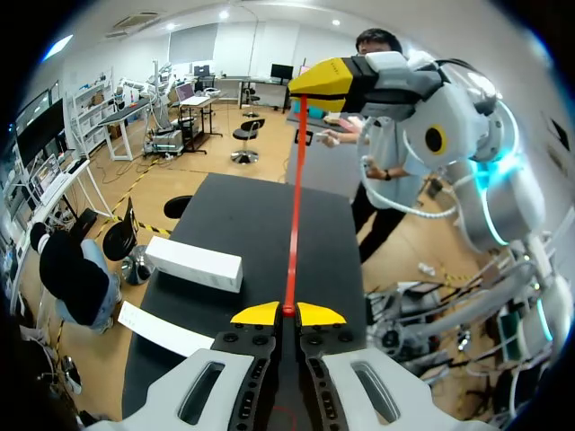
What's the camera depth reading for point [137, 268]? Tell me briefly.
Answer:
The camera is 1.11 meters from point [137, 268].
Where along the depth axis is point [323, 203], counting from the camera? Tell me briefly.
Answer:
About 0.84 meters from the camera.
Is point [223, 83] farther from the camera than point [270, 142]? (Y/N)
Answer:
Y.
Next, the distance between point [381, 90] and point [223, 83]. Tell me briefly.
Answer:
Close to 5.33 meters.
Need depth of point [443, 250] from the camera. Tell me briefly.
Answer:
About 1.91 meters from the camera.
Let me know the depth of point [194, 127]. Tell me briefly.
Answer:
I'd estimate 2.37 meters.
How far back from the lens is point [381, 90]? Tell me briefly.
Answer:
Looks like 0.12 meters.
